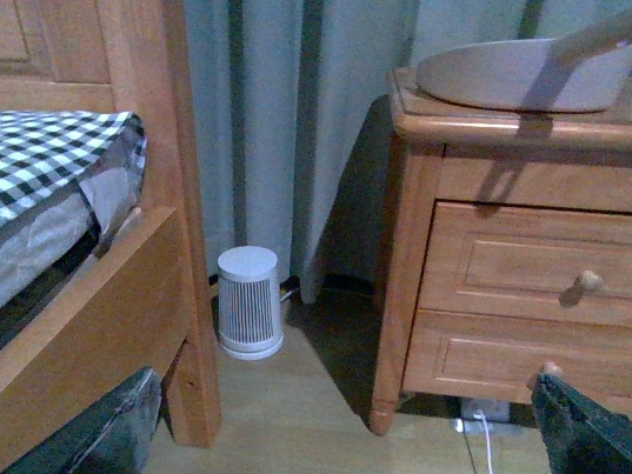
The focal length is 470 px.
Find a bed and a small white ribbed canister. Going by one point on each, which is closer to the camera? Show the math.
Bed: at (10, 165), depth ≈ 30.8 cm
Small white ribbed canister: at (247, 300), depth ≈ 84.8 cm
Compare the depths: 30.8 < 84.8
Closer to the camera: bed
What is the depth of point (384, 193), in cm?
91.9
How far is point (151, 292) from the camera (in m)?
0.430
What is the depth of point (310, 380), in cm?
85.0
